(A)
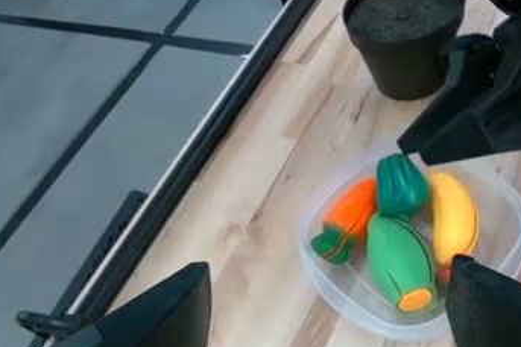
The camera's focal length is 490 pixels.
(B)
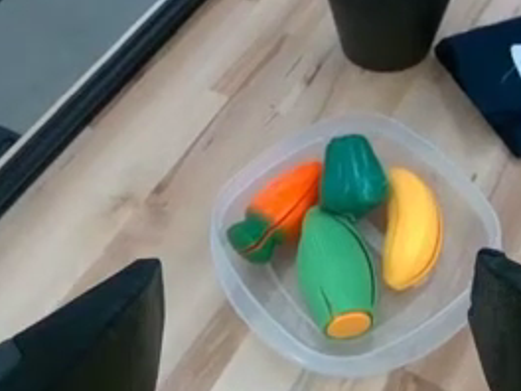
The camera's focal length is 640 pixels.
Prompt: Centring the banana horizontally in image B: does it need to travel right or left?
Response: left

